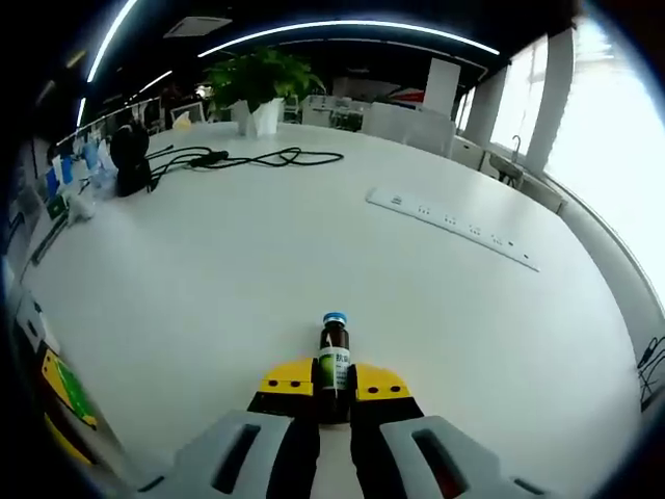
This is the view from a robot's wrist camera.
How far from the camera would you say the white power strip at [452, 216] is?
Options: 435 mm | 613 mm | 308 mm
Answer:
308 mm
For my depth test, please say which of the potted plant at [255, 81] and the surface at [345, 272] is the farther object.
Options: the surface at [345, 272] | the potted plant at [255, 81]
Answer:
the potted plant at [255, 81]
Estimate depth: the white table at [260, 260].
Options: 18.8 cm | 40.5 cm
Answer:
18.8 cm
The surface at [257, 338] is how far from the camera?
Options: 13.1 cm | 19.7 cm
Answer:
13.1 cm
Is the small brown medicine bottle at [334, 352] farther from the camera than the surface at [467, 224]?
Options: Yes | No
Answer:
No
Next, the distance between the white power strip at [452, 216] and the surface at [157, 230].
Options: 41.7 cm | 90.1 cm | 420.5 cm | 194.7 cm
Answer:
41.7 cm
